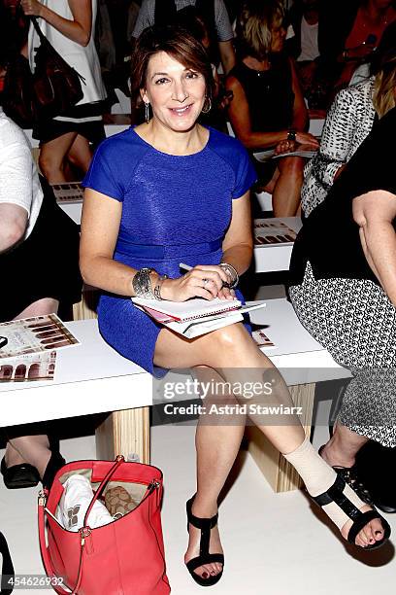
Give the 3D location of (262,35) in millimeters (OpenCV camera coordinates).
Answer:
(295, -1197, 3498)

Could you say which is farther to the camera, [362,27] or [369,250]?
[362,27]

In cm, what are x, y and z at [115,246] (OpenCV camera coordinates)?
(-23, -14, 213)

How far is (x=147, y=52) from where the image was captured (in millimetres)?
2043

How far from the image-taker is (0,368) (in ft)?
6.88

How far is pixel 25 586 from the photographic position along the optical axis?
80.8 inches

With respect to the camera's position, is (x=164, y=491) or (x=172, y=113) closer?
(x=172, y=113)

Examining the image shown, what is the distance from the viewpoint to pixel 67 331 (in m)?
2.34

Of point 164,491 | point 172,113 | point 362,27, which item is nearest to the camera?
point 172,113

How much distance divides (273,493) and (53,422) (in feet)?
2.70

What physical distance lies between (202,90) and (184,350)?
27.7 inches

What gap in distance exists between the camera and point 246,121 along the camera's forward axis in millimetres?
3723

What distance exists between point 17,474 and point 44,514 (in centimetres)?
48

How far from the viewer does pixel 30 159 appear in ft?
7.31

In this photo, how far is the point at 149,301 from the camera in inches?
77.1

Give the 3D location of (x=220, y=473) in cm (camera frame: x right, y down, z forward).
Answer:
(6, 48, 207)

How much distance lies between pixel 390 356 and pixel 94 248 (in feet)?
2.88

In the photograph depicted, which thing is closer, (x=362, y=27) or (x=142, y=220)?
(x=142, y=220)

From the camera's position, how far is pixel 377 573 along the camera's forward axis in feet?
7.00

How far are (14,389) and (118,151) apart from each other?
697 mm

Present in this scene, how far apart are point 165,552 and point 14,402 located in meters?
0.63

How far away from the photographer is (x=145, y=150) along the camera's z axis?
2109mm

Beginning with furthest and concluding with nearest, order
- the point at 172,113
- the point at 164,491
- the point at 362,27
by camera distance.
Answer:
the point at 362,27 → the point at 164,491 → the point at 172,113
